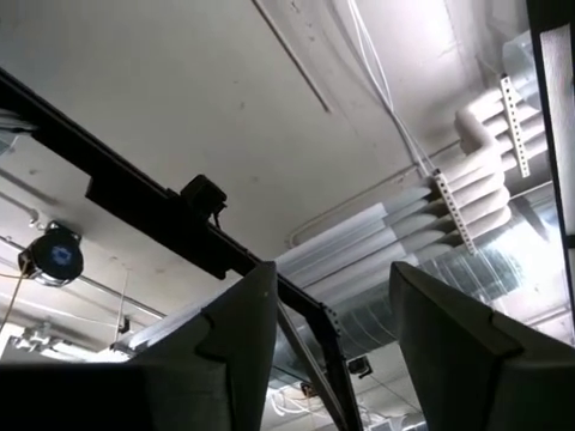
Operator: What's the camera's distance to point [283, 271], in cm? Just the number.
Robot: 212.4
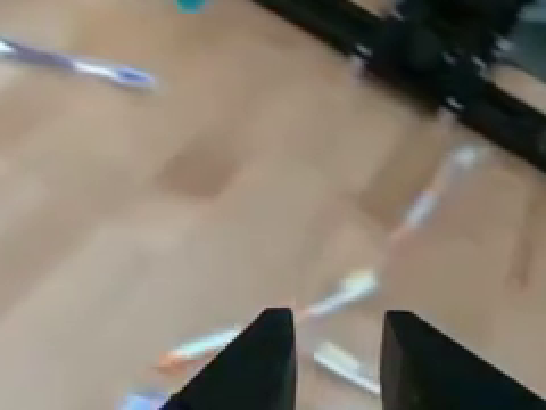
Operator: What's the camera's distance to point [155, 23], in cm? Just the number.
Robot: 70.6
